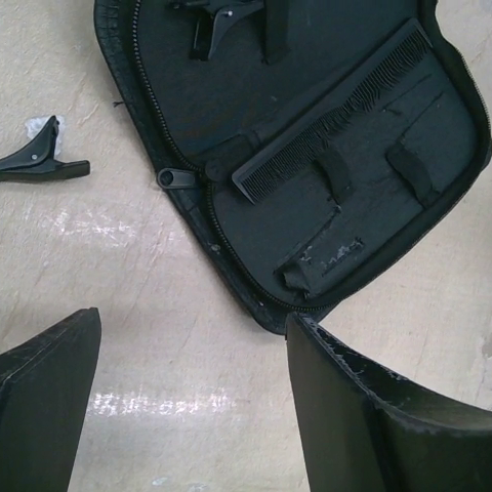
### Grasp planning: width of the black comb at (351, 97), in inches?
0.9 in

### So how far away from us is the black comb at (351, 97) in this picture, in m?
0.251 m

